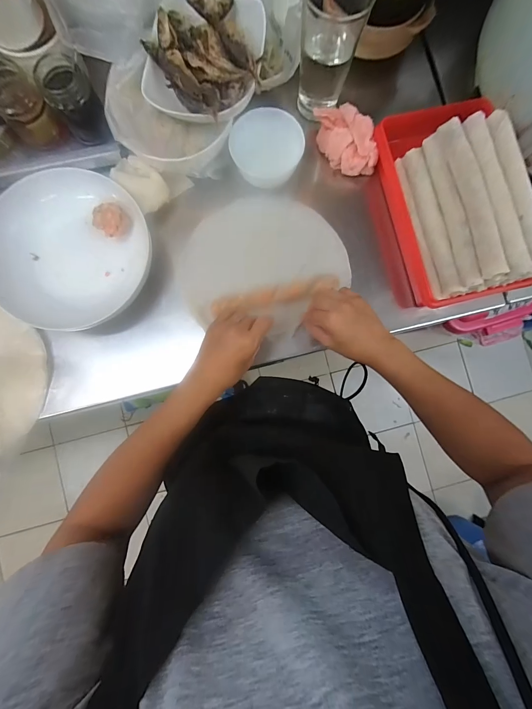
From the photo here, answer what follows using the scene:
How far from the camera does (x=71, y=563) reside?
254mm

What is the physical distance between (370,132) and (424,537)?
511mm

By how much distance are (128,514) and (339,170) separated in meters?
0.547

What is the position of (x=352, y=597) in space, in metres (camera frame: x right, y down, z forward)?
(0.054, 0.151, 0.184)

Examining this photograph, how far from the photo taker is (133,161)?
1.378 feet

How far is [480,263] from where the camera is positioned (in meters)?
0.365

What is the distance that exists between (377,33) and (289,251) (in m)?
0.347

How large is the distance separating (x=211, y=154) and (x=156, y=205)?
0.348 ft

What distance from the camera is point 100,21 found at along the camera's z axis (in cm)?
35.1

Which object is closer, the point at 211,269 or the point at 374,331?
the point at 374,331

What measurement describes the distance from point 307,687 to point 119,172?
544mm

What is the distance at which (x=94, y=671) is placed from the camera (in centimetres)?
19.0

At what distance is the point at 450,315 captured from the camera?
1.483 feet

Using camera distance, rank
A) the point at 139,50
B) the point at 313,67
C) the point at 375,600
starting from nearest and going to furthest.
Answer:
the point at 375,600 < the point at 139,50 < the point at 313,67

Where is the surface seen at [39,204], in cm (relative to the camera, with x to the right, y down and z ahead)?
(-32.1, -21.3, 42.0)

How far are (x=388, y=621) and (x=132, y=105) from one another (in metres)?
0.586

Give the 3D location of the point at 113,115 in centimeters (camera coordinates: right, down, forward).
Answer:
(-20.2, -31.6, 39.1)

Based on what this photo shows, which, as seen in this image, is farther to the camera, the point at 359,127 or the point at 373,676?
the point at 359,127

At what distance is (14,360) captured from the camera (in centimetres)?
40.8

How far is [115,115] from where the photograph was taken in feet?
1.279

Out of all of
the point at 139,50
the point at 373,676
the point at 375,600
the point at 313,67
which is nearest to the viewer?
the point at 373,676

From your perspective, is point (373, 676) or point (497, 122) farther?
point (497, 122)

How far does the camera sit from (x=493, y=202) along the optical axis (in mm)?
360
